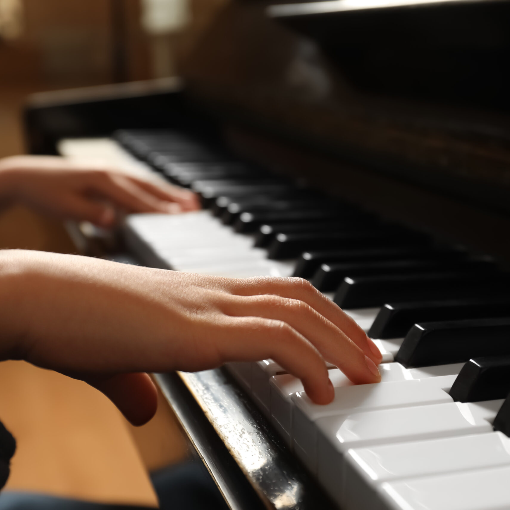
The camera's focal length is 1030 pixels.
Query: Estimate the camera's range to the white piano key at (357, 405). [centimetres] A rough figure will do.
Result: The distance from the camera to the white piano key at (357, 405) is 33 centimetres.
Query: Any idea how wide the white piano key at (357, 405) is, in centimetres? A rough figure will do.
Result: The real-world width of the white piano key at (357, 405) is close to 2 centimetres.
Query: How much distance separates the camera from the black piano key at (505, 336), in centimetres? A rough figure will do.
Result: In camera coordinates, the black piano key at (505, 336) has a depth of 37 centimetres.
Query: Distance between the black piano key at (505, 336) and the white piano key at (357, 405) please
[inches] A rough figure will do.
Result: The real-world distance between the black piano key at (505, 336) and the white piano key at (357, 405) is approximately 3 inches.
